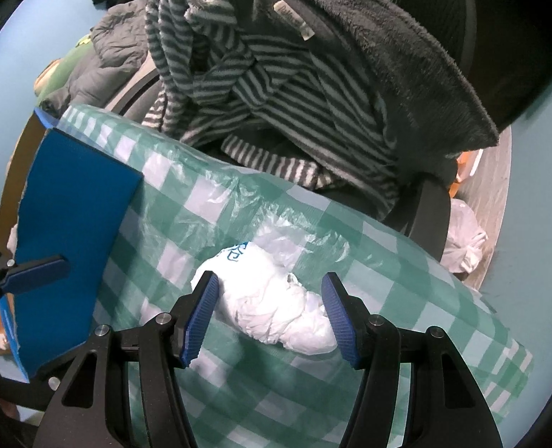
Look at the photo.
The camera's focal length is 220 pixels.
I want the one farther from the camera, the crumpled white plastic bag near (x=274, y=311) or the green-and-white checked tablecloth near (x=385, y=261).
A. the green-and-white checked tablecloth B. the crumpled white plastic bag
A

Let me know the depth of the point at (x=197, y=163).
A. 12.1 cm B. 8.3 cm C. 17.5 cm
C

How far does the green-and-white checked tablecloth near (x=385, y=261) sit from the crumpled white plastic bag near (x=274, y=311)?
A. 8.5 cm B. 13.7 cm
A

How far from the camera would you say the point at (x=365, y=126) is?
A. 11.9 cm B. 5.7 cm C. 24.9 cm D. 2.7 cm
C

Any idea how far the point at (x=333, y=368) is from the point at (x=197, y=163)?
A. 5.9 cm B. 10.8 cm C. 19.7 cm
C

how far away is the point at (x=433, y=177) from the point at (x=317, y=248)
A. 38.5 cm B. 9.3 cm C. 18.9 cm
C

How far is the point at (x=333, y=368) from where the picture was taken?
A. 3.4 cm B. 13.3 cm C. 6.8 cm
B

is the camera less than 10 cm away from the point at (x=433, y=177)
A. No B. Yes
A

